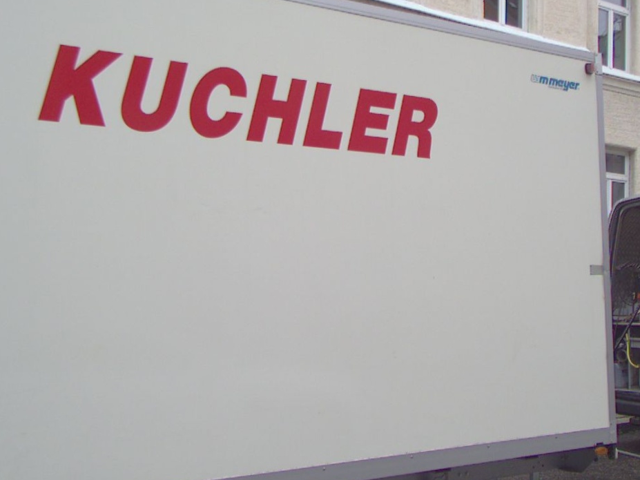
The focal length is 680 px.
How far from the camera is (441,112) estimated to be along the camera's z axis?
3.68 meters

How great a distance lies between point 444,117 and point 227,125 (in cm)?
124

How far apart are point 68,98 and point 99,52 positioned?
23cm

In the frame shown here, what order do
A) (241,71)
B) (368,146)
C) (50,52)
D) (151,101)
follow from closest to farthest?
(50,52), (151,101), (241,71), (368,146)

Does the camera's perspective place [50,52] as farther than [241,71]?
No

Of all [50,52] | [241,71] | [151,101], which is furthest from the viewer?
[241,71]

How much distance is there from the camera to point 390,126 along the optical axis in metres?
3.51

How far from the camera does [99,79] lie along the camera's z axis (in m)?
2.86

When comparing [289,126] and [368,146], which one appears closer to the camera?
[289,126]

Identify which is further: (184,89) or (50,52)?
(184,89)

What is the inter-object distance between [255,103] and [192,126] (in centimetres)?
33

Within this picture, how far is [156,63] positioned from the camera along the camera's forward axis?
2.98m

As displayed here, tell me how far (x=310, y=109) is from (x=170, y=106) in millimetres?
697

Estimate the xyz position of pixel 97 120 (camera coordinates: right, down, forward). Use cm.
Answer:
(-92, -47, 284)

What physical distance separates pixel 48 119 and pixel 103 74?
12.0 inches

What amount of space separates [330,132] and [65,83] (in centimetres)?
123

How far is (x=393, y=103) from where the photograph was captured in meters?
3.55

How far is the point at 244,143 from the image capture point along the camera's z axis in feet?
10.3

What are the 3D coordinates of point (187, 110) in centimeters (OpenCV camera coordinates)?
(-59, -55, 302)

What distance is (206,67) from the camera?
3.08 meters

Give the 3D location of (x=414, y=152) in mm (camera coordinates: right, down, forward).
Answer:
(488, -436, 3571)

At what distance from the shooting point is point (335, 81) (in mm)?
3392

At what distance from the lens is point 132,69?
2.95 m
